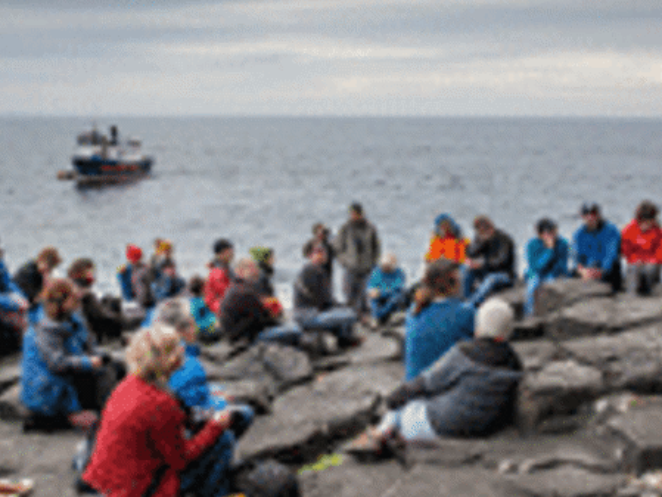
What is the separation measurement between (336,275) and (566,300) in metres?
23.1

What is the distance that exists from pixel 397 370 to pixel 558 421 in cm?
350

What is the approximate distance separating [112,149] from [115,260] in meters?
43.9

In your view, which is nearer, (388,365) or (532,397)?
(532,397)

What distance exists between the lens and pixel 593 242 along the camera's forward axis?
11.9 m

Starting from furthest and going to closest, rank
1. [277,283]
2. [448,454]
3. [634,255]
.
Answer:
[277,283] → [634,255] → [448,454]

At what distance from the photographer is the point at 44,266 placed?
11.1 meters

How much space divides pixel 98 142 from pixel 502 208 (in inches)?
1766

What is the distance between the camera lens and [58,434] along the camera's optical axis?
7.91 metres

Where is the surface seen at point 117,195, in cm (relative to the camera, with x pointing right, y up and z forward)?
(-2077, 517, 7118)

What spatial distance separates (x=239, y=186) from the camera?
78571 mm

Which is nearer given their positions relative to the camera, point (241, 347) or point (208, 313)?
point (241, 347)

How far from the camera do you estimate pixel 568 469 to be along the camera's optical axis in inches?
199

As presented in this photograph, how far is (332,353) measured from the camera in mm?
11056

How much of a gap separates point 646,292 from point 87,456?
843 centimetres

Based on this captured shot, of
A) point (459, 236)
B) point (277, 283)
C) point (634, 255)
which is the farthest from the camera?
point (277, 283)

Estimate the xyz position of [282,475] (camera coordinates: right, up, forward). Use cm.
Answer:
(-35, -165, 533)

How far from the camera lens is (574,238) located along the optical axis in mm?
12155

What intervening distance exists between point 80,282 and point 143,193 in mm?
64019

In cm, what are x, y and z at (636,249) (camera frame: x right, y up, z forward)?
(485, -2, 1144)

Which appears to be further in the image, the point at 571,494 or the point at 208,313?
the point at 208,313

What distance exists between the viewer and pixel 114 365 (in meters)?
8.43

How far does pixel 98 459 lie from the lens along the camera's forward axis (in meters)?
5.18
